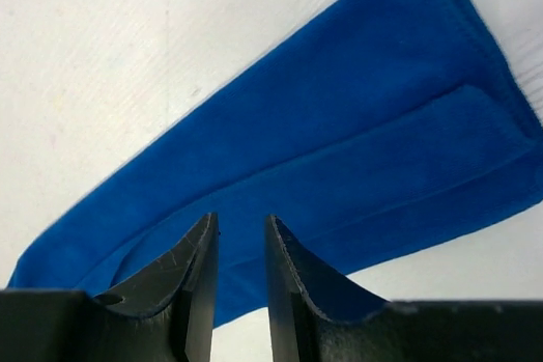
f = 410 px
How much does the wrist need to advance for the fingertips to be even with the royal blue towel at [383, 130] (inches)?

Approx. 2.7 in.

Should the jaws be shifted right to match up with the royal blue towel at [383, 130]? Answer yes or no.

yes

